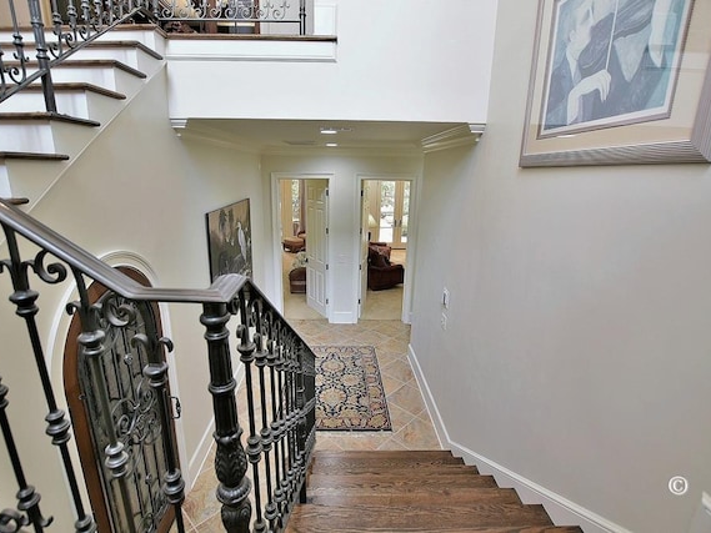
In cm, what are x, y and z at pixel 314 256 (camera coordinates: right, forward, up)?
(-73, 631, 18)

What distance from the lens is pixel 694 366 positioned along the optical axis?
1.14 m

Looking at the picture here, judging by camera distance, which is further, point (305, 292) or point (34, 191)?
point (305, 292)

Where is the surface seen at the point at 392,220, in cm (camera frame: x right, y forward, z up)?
(118, 1165, 148)

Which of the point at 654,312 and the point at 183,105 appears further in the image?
the point at 183,105

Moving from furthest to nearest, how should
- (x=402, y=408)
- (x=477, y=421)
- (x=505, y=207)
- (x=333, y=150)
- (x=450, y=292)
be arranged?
(x=333, y=150) → (x=402, y=408) → (x=450, y=292) → (x=477, y=421) → (x=505, y=207)

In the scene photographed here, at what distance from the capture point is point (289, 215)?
465 inches

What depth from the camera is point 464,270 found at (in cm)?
290

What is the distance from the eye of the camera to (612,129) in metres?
1.40

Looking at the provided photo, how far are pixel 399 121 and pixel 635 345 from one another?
6.13 feet

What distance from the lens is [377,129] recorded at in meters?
2.87

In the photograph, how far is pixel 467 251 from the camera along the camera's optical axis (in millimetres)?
2823

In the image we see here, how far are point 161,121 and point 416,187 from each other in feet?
13.5

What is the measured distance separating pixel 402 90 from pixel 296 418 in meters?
2.15

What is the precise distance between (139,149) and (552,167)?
2.25 m

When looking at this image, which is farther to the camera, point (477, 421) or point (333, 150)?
point (333, 150)

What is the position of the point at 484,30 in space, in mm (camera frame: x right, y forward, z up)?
(837, 2408, 1546)

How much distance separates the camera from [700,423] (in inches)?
44.4

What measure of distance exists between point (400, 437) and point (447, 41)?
341 centimetres

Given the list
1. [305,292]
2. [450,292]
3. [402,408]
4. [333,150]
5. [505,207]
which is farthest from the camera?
[305,292]

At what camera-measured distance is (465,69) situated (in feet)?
8.07

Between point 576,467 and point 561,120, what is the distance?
1569mm

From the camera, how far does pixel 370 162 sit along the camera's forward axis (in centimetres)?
558
